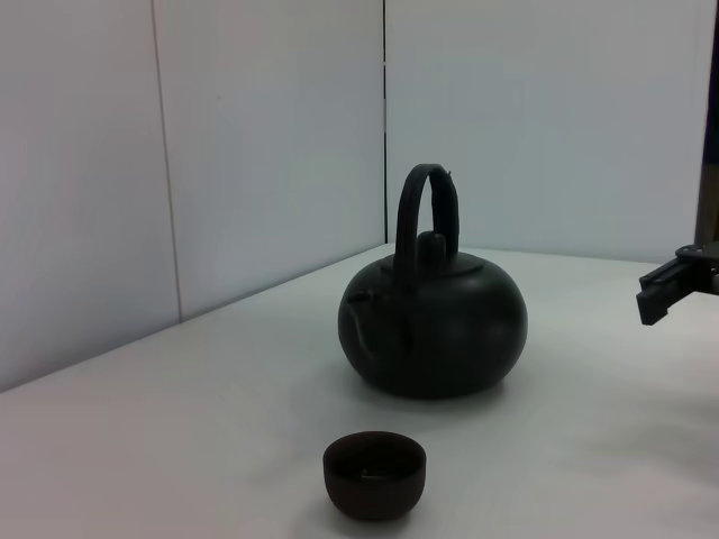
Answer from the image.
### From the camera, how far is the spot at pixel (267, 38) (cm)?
73.4

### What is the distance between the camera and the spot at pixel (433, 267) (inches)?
18.4

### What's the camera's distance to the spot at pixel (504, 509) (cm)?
34.5

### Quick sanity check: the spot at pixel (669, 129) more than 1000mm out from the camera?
no

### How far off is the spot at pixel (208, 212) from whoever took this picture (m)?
0.691

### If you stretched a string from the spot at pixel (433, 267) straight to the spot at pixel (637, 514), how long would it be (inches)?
7.8

